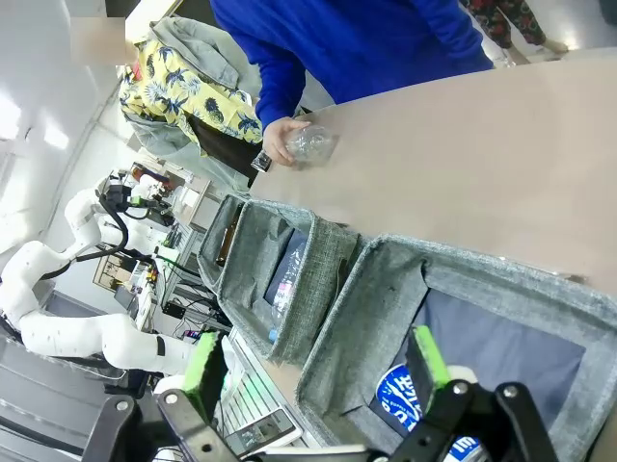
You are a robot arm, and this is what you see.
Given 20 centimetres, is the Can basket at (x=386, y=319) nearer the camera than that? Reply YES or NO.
NO
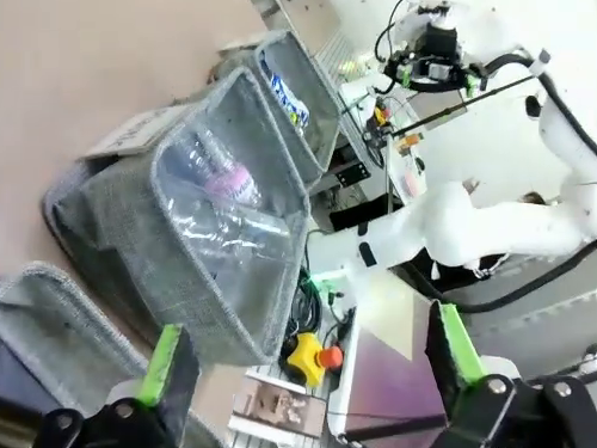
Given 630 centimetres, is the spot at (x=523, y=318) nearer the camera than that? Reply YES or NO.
YES
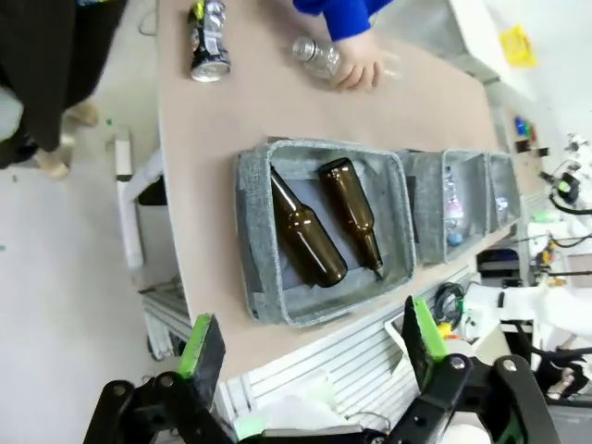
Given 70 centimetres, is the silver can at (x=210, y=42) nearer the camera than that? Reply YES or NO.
YES
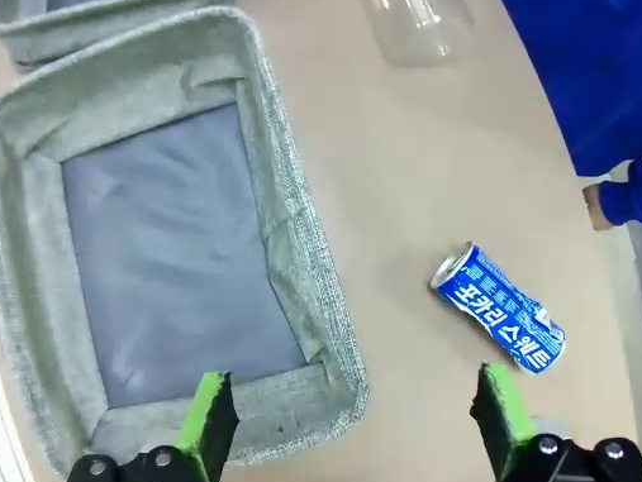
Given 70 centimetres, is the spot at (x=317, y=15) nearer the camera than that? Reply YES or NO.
YES
